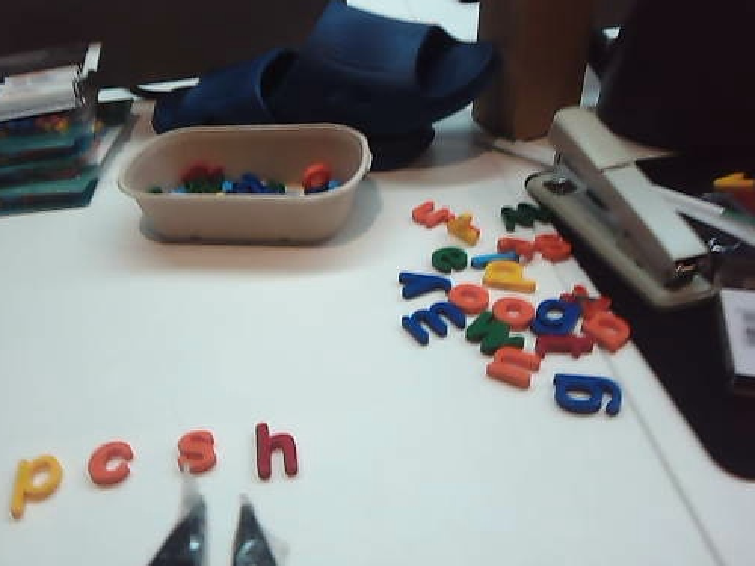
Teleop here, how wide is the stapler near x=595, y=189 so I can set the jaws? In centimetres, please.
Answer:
5.2 centimetres
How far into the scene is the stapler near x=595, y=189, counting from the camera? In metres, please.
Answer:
0.453 metres
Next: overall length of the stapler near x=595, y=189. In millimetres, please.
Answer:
149 millimetres
